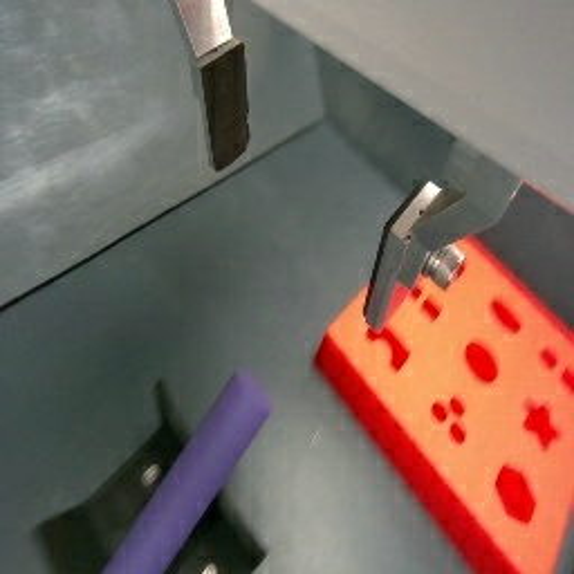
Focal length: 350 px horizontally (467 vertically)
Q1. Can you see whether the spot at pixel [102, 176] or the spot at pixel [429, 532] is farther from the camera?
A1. The spot at pixel [102, 176] is more distant.

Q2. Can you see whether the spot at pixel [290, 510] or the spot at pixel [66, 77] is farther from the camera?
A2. The spot at pixel [66, 77] is more distant.

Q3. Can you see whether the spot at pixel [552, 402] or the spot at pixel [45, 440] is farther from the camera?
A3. The spot at pixel [552, 402] is more distant.

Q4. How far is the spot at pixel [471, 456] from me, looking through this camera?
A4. I'd estimate 30.8 centimeters.

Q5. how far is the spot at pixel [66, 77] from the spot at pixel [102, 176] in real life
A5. My estimate is 8.0 centimeters.

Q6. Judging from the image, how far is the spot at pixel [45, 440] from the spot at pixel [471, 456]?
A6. My estimate is 37.0 centimeters.

